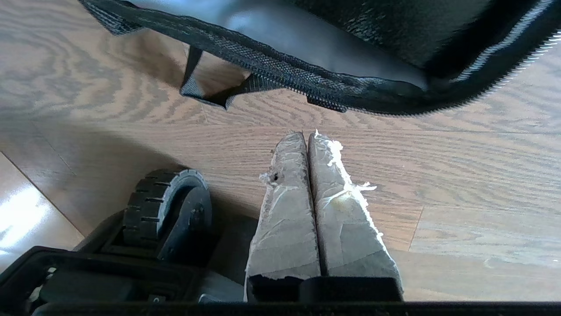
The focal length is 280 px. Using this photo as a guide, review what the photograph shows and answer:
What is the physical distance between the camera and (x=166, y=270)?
0.299 meters

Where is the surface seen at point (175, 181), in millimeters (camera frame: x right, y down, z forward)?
(-147, 31, 394)

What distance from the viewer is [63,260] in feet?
1.066

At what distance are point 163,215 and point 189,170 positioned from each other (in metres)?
0.086

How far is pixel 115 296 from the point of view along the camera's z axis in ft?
0.923

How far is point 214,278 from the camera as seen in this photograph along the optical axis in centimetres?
29.6

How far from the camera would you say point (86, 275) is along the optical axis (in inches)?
11.86

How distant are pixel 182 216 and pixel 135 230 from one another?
0.060 metres

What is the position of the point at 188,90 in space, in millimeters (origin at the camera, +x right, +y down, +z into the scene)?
(-113, -85, 346)

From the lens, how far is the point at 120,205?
0.563 m

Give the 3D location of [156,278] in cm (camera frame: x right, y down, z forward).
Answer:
(-13.3, 12.8, 30.0)

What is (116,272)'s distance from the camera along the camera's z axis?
306mm

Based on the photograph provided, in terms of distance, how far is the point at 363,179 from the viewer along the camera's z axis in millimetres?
391

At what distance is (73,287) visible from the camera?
291 millimetres
